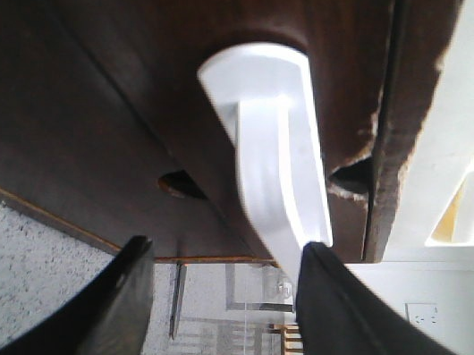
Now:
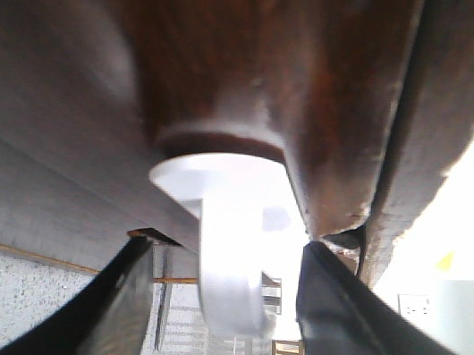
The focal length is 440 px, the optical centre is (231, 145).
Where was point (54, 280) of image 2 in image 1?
[79, 252]
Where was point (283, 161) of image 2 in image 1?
[307, 57]
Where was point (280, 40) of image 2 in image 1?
out of view
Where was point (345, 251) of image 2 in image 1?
[355, 197]
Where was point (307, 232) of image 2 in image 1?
[322, 161]
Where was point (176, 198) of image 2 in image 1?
[216, 102]
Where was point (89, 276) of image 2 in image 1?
[110, 254]
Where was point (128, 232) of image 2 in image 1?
[159, 178]
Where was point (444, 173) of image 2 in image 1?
[439, 67]
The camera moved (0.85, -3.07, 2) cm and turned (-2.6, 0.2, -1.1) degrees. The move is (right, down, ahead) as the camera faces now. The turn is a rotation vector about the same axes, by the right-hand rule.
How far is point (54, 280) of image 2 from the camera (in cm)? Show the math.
In image 1: (79, 252)
Lens distortion: small
Without the rotation = (79, 252) rotated by (2.6, -0.2, 1.1) degrees = (77, 228)
Parallax in y = 228 - 280 = -52 px
Pixels from centre = 228 - 145 = 83 px
Depth = (focal length * move down - pixels from centre * move ahead) / parallax = (440 * (-3.07) - 83 * 2) / (-52) = (-1350.8 - 166) / (-52) = -1516.8 / (-52) = 29.2 cm
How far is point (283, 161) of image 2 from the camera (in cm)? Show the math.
In image 1: (307, 57)
Lens distortion: small
Without the rotation = (307, 57) rotated by (2.6, -0.2, 1.1) degrees = (308, 38)
Parallax in y = 38 - 161 = -123 px
Pixels from centre = 38 - 145 = -107 px
Depth = (focal length * move down - pixels from centre * move ahead) / parallax = (440 * (-3.07) - (-107) * 2) / (-123) = (-1350.8 - (-214)) / (-123) = -1136.8 / (-123) = 9.2 cm
